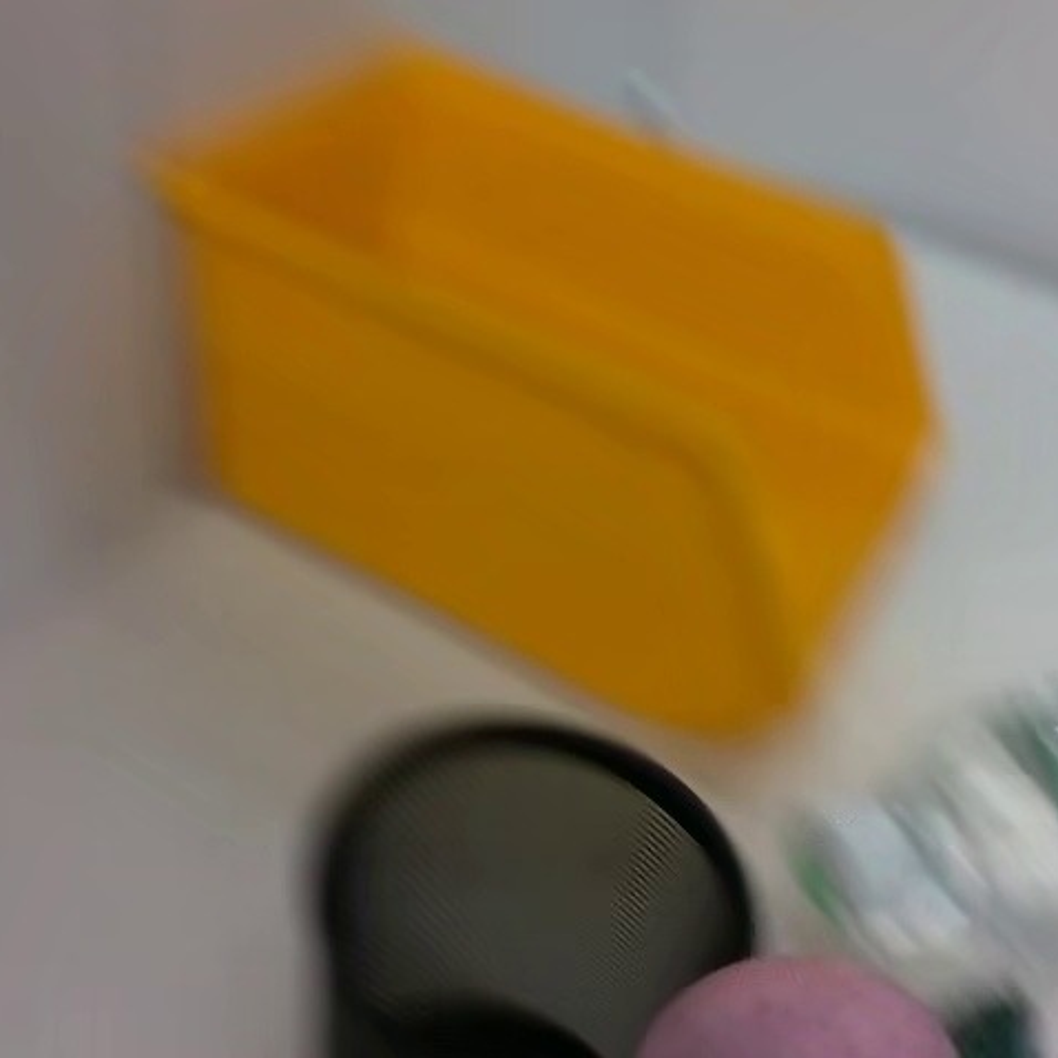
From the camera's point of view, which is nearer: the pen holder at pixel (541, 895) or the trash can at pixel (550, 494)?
pen holder
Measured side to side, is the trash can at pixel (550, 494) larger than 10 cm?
Yes
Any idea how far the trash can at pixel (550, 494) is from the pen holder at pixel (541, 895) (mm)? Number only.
133
